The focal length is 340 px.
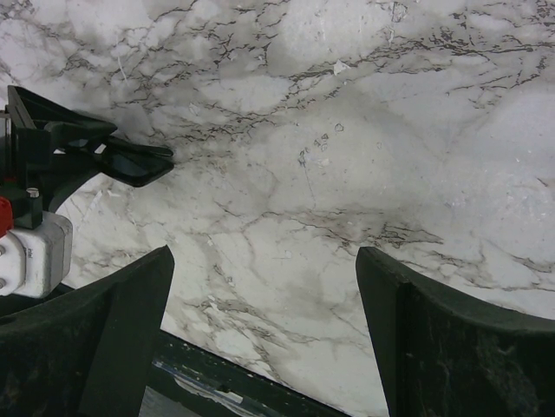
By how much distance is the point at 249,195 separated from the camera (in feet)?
0.93

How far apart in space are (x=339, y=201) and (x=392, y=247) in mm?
50

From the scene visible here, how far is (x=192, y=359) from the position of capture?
1.387ft

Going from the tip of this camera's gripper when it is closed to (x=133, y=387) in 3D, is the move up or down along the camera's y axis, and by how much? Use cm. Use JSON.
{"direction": "down", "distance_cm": 3.8}

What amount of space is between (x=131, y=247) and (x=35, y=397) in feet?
1.13

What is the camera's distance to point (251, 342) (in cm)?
35.6

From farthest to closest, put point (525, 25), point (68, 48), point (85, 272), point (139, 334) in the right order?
point (85, 272)
point (68, 48)
point (525, 25)
point (139, 334)

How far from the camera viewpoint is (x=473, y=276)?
224mm

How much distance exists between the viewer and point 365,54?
203 mm

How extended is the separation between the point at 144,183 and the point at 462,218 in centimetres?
23.7

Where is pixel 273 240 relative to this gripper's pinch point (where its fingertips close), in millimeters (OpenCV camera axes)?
(2, 7, 140)

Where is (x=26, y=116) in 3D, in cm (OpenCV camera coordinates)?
(-15.6, -5.7, 20.8)

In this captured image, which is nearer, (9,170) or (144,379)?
(144,379)

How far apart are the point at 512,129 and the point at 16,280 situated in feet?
0.89

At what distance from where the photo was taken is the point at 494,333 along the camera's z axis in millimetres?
57

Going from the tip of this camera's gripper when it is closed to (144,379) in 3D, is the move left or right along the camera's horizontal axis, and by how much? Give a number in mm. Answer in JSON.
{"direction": "left", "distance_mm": 39}

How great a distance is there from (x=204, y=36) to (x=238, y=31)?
0.096ft

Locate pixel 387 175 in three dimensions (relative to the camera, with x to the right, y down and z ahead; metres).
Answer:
(0.071, -0.023, 0.225)

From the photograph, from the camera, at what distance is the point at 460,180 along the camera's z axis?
8.09 inches

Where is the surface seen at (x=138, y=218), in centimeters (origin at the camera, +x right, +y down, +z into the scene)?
(-15.0, 0.9, 36.3)

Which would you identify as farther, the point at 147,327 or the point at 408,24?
the point at 408,24

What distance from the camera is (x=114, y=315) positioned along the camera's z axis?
9.4 centimetres

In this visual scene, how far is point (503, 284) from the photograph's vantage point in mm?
218

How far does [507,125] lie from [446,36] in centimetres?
5.9

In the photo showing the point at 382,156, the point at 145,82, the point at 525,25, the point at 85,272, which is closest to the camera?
the point at 525,25

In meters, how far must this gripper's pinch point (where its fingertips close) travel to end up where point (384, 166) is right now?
0.12

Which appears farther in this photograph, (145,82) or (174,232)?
(174,232)
